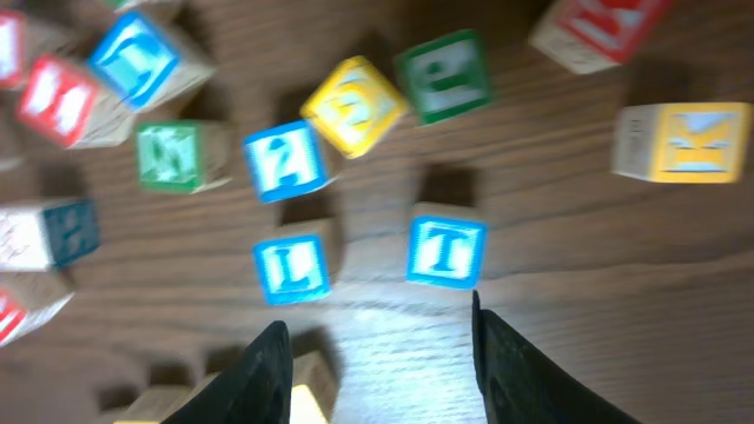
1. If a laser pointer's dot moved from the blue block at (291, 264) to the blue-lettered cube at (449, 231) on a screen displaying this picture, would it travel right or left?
right
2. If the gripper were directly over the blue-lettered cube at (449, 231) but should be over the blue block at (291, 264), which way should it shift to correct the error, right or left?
left
